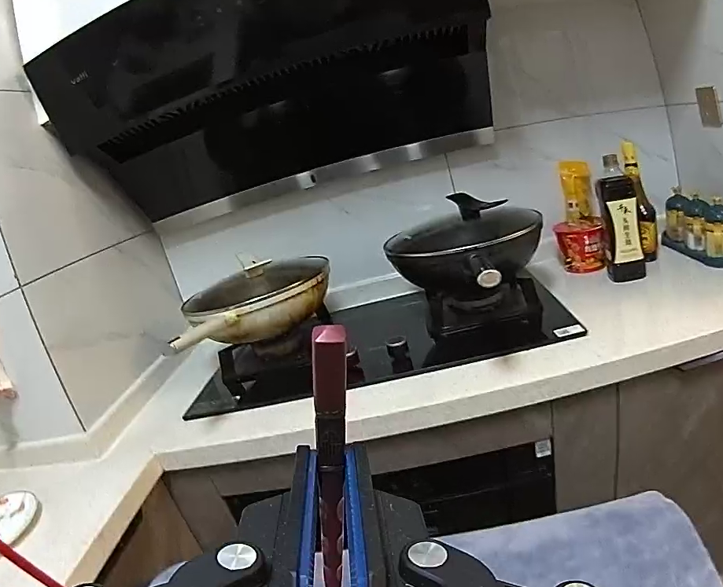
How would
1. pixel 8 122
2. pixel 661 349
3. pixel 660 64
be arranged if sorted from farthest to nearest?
pixel 660 64 > pixel 8 122 > pixel 661 349

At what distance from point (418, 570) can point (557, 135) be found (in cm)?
125.9

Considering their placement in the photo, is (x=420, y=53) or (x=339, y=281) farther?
(x=339, y=281)

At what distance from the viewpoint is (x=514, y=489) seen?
75.9 cm

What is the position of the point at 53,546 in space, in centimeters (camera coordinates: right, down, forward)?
(-45.4, 36.5, 53.9)

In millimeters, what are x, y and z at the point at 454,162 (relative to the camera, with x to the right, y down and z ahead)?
(233, -330, 1175)

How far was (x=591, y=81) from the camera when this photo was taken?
1.088m

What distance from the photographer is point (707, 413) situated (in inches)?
27.42

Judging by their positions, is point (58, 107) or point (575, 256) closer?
point (58, 107)

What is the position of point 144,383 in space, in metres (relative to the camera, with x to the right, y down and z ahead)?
(-0.488, 0.197, 1.006)

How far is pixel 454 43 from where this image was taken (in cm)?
88.2

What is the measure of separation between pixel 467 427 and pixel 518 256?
32.4 centimetres

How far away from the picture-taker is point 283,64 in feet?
2.715

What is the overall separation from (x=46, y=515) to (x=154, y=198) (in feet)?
2.588

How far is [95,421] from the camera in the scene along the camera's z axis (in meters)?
0.817

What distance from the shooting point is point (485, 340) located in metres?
0.850

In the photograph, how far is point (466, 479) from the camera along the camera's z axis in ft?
2.481

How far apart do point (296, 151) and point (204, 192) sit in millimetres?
253

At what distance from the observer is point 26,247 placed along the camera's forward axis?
0.735 meters

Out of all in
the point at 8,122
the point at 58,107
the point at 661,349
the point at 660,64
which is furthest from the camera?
the point at 660,64

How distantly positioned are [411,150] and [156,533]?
97.0cm

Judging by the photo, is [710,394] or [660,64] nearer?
[710,394]

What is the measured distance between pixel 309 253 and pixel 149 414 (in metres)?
0.575
